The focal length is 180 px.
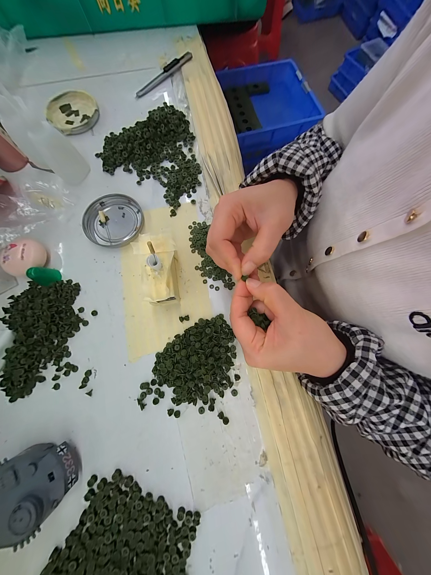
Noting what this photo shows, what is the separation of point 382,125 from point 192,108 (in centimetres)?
27.5

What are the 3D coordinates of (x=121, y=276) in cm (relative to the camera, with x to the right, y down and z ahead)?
(-12.4, -1.5, 24.1)

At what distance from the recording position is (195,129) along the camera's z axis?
294 millimetres

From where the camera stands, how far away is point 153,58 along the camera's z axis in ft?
1.083

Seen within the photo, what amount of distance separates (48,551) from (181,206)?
397 millimetres

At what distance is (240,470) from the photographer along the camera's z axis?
194 millimetres

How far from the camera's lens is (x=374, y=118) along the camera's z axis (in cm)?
17.5

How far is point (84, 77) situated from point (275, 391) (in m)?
0.591

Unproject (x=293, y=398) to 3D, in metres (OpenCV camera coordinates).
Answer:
(0.087, 0.123, 0.202)

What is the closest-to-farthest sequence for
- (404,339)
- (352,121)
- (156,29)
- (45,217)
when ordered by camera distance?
(404,339) → (352,121) → (45,217) → (156,29)

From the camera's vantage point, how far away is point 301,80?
78.2 cm

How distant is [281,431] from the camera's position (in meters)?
0.196

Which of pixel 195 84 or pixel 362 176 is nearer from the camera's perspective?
pixel 362 176

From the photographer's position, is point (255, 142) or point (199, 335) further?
point (255, 142)

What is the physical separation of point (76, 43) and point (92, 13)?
0.063m

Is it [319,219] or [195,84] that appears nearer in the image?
[319,219]

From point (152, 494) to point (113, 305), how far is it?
0.205 meters

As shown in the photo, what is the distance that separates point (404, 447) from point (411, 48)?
358mm

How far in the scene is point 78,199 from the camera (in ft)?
0.862

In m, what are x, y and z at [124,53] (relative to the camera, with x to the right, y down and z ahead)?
(-0.172, -0.440, 0.342)

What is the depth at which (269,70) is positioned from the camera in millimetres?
830

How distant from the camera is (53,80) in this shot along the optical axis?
1.068 ft

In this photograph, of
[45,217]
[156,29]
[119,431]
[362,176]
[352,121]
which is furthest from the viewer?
[156,29]
